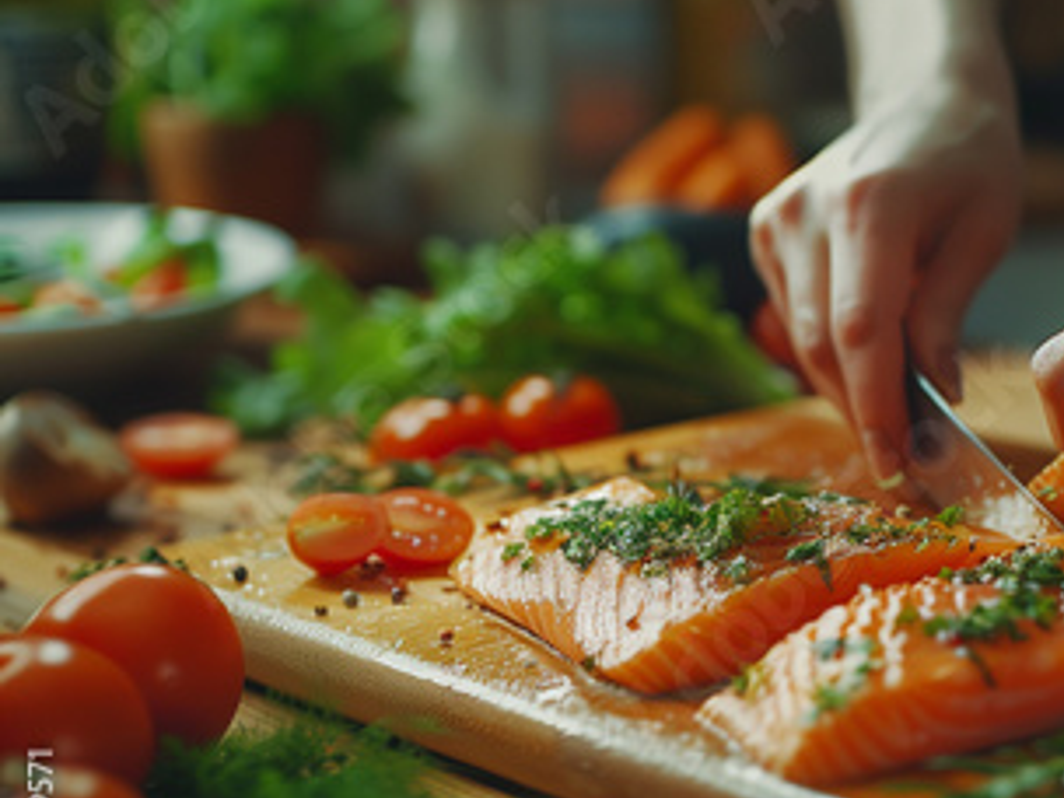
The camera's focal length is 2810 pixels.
Input: Who is nearer to the camera, the salmon fillet at (995, 656) or the green herb bunch at (512, 334)? Answer in JSON.
Output: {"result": "salmon fillet"}
Input: What's the as-the-crow-flies distance from the green herb bunch at (512, 334) to the salmon fillet at (995, 656) in mm? Answer in JSON.
Output: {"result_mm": 471}
